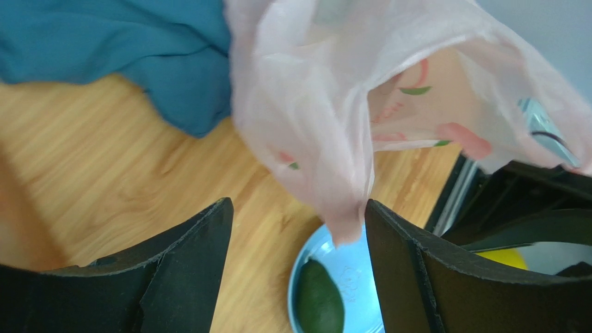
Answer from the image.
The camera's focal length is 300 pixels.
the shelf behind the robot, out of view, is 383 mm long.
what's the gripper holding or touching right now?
a thin white plastic bag
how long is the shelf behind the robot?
383 mm
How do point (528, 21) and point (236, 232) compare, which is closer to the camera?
point (236, 232)
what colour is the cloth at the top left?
the cloth is a dark teal blue.
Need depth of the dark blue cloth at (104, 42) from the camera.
roughly 29.5 cm
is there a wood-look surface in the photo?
yes, there's a light brown wood-look surface.
